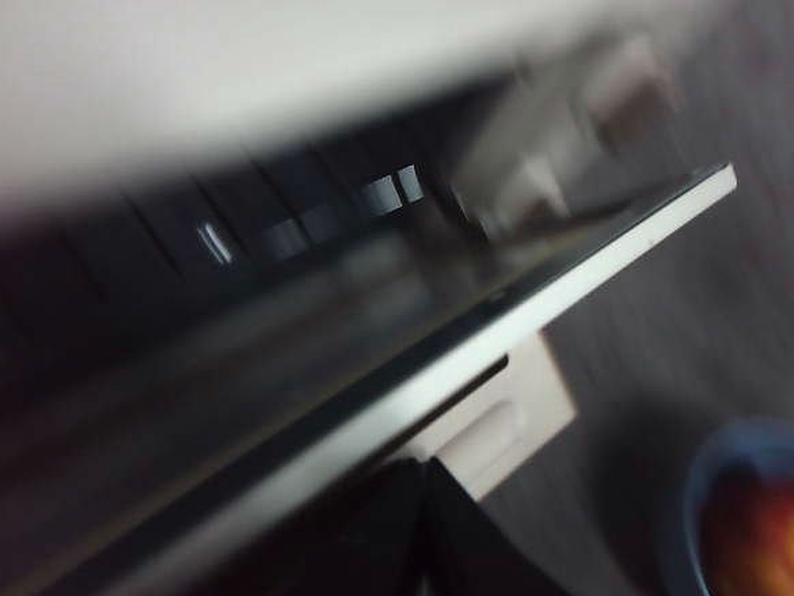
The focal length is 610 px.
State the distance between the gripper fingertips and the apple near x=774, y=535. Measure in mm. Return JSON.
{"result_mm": 239}
